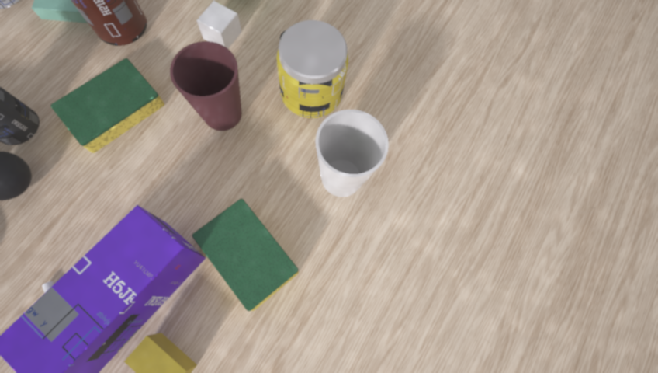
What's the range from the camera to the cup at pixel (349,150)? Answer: About 0.473 m
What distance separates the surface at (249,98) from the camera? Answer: About 0.520 m
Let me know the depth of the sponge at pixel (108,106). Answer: About 0.471 m
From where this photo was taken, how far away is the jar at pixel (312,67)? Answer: About 0.428 m
